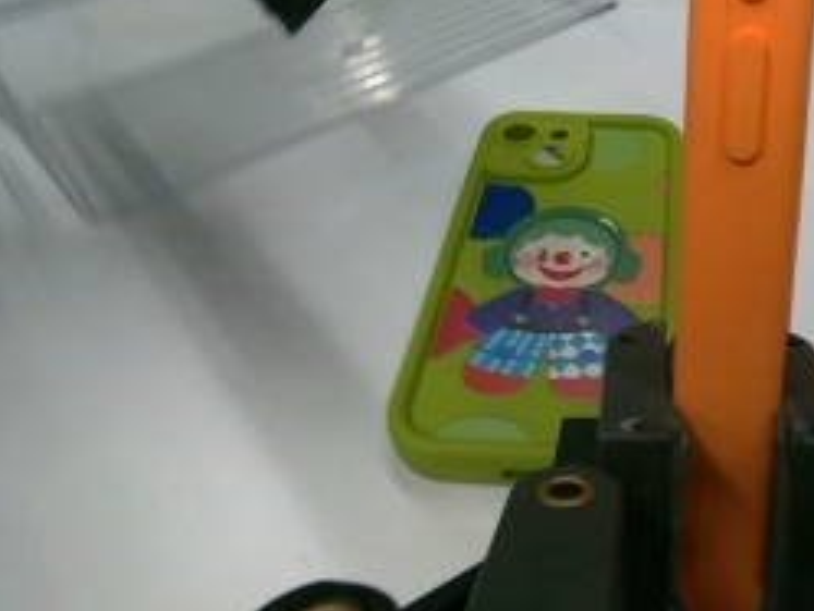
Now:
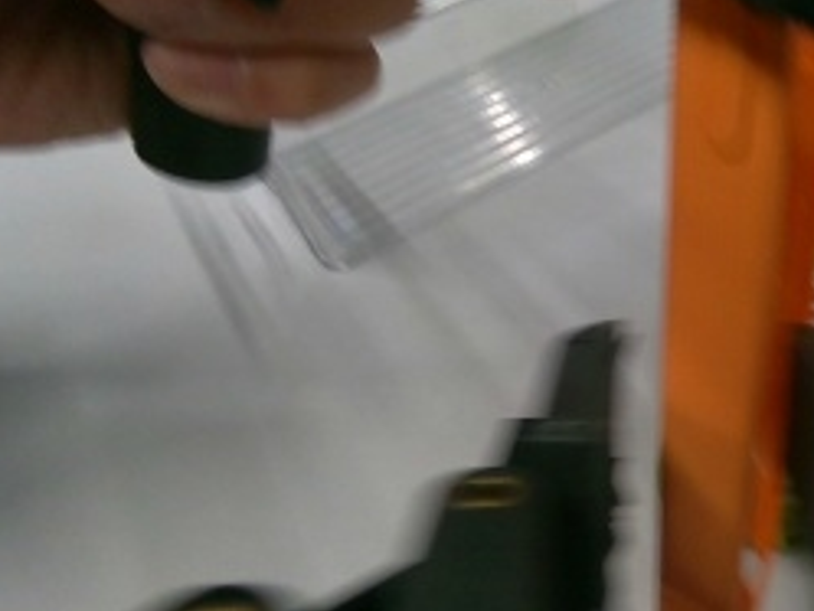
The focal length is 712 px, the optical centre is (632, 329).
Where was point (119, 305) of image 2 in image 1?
out of view
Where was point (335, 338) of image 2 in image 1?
[87, 290]
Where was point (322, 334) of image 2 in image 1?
[73, 287]
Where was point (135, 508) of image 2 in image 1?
out of view
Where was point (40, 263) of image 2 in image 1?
out of view
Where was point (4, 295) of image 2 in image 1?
out of view
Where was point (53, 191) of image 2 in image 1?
out of view
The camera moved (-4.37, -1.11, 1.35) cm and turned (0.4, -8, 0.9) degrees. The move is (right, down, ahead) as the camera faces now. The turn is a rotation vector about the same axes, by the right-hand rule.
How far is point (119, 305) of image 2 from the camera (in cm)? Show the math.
In image 1: out of view, so can't triangulate
Depth ≈ 26.1 cm
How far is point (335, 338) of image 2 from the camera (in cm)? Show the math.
In image 1: (87, 290)
Lens distortion: small
Without the rotation = (87, 290) rotated by (-0.4, 8, -0.9) degrees = (230, 305)
Shift in x = 230 - 335 = -105 px
Pixels from centre = 230 - 632 = -402 px
Depth = (focal length * move right - pixels from centre * move ahead) / shift = (712 * (-4.37) - (-402) * 1.35) / (-105) = (-3111.44 - (-542.7)) / (-105) = -2568.74 / (-105) = 24.5 cm
